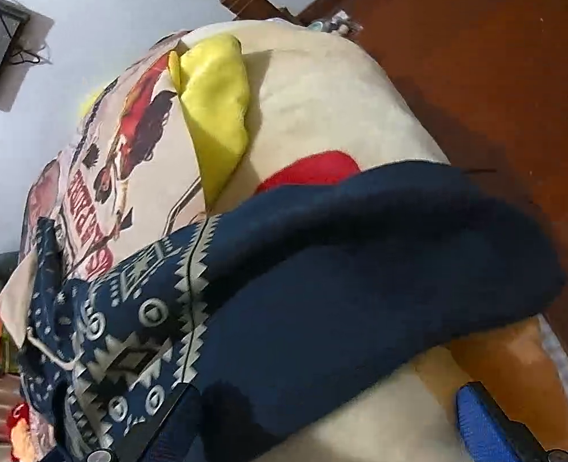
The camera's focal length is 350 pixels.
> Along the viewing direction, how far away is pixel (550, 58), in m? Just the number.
0.609
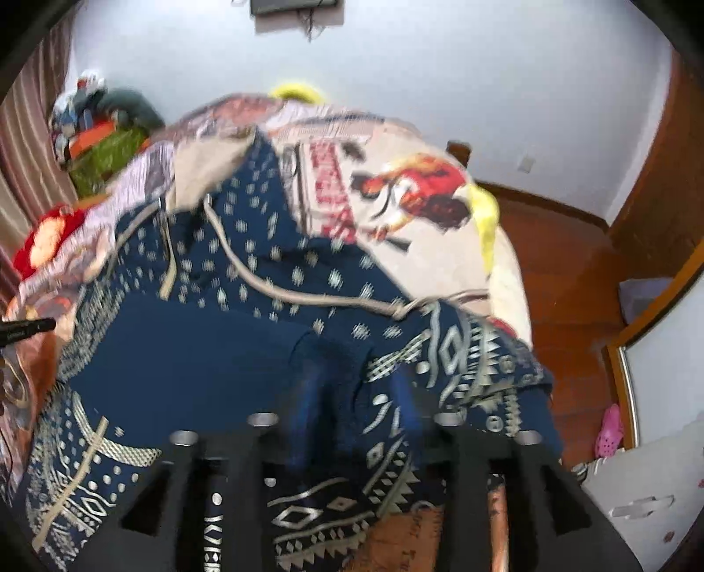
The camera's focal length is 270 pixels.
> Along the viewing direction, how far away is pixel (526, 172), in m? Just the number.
1.227
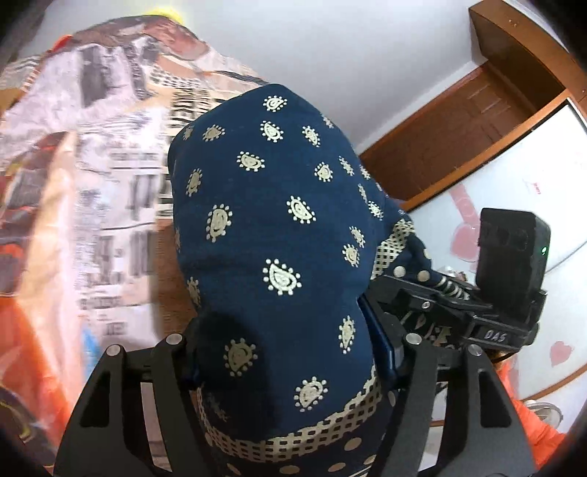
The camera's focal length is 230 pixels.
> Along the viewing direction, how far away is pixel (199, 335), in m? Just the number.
0.077
